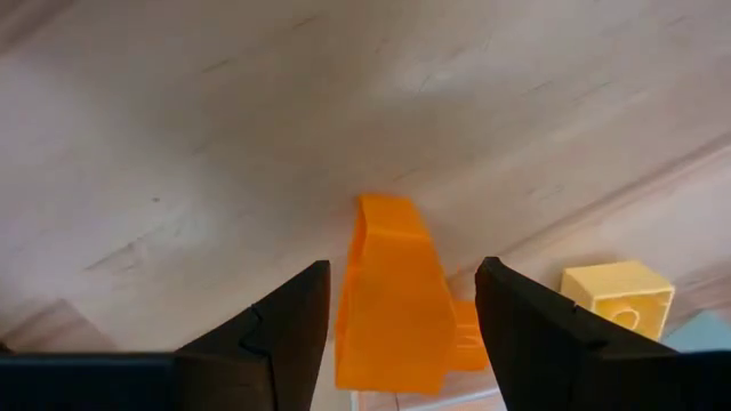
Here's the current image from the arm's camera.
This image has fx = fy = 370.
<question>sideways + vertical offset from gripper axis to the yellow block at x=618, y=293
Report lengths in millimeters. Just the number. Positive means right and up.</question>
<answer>(+81, -20)</answer>
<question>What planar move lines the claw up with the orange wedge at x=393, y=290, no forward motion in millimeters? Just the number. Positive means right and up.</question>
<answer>(-3, -2)</answer>
